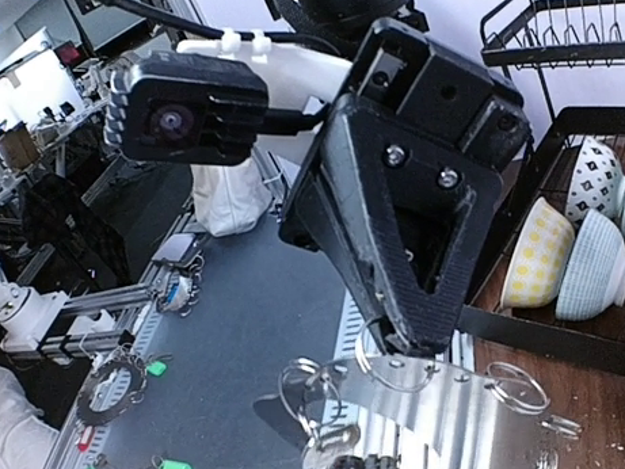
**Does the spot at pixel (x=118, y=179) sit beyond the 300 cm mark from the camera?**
Yes.

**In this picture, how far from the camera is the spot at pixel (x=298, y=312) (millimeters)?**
Roughly 600 mm.

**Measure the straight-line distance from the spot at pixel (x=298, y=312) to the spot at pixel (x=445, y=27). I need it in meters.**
Roughly 0.469 m.

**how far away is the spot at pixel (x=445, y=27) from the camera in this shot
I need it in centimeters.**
Roughly 62.8 cm.

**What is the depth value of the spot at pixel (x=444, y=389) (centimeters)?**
Roughly 10.2 cm.

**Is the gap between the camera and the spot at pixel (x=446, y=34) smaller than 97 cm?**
Yes.

